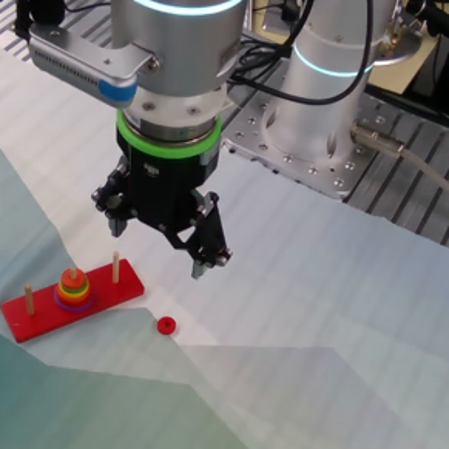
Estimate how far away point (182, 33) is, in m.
0.478
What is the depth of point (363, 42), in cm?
97.7
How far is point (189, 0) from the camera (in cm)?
45.3
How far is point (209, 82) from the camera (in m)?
0.516
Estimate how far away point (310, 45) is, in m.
1.005
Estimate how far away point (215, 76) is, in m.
0.515
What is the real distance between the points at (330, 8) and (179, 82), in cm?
52.8
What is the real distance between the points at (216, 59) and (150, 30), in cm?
5.3
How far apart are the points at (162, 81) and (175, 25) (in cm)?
4.8
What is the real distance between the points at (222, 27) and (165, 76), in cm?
5.4
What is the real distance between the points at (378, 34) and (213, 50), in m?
0.570
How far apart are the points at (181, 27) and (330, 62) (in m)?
0.581
